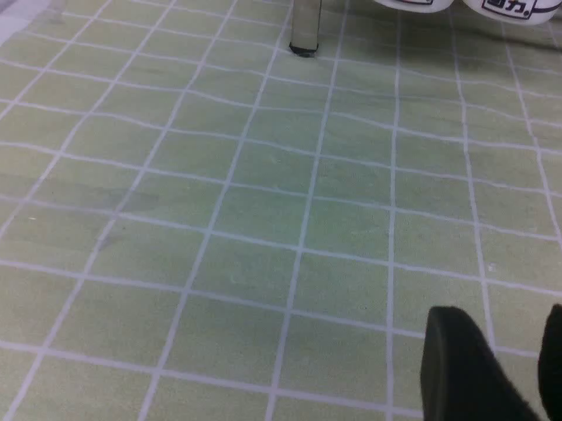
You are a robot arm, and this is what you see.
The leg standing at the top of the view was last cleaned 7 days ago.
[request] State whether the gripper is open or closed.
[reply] The gripper is open.
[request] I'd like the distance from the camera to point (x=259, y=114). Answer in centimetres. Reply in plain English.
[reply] The camera's distance to point (x=259, y=114) comes out to 34.8 cm.
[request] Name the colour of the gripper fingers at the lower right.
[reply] Black
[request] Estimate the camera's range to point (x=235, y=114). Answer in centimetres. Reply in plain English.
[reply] The distance from the camera to point (x=235, y=114) is 34.6 cm.
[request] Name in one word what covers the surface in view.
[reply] Tablecloth
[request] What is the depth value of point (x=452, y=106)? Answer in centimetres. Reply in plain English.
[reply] Point (x=452, y=106) sits 37.5 cm from the camera.
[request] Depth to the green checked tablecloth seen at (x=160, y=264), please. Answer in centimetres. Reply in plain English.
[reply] The green checked tablecloth seen at (x=160, y=264) sits 25.5 cm from the camera.
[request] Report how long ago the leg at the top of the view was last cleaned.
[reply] 7 days ago
